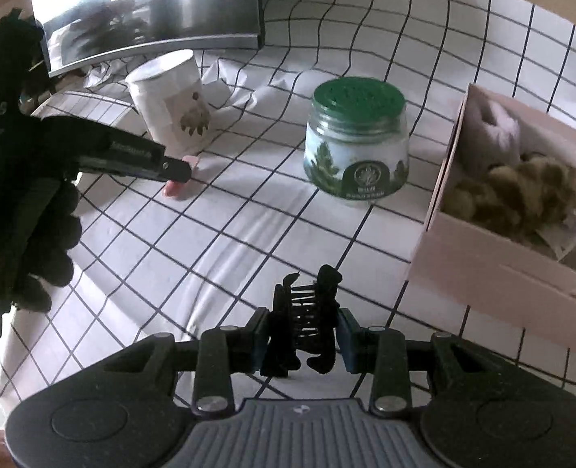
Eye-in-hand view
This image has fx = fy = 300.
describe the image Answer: A black gripper is over a white grid-lined surface with a small black object between its fingers, a green-lidded jar and a white container behind it, and an open pink box on the right.
how far away is the pink box at column 496, row 270 from the camera in this shot
Roughly is fine. Use a full sentence. Answer: Looking through the camera, the pink box at column 496, row 270 is about 139 mm away.
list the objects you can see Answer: A small black object, a jar with a green lid, a white cylindrical container, a small pink item, a pink box with soft-looking things in it, and black gripper parts.
Find the depth of the spot at pixel column 513, row 244. Roughly is fine. Use a full sentence. Answer: The spot at pixel column 513, row 244 has a depth from the camera of 123 mm.
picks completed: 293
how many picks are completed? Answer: 293 picks
how far the pink box at column 496, row 270 from the spot at pixel column 348, row 274
Roughly is fine. Use a full sentence. Answer: The 3D distance between the pink box at column 496, row 270 and the spot at pixel column 348, row 274 comes to 97 mm.
Range to the spot at pixel column 348, row 274? Roughly is fine. Use a full sentence. Answer: Relative to the camera, the spot at pixel column 348, row 274 sits at a depth of 197 mm.
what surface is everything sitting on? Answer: a white surface with dark grid lines
